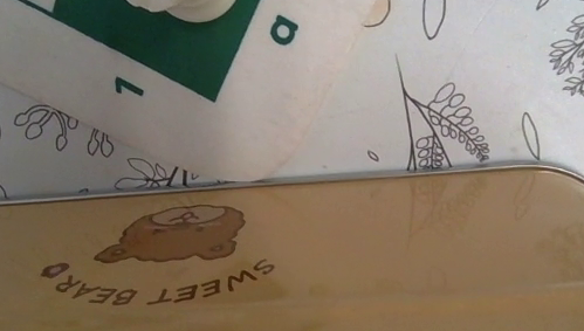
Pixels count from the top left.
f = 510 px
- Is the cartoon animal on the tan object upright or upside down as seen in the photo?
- The cartoon animal appears upside down.
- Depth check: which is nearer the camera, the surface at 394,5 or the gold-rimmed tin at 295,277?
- The gold-rimmed tin at 295,277.
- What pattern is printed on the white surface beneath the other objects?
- It bears line drawings of leaves and plant sprigs.
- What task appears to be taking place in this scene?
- The task appears to involve handling a chess piece on a board, although the exact action is not clear.
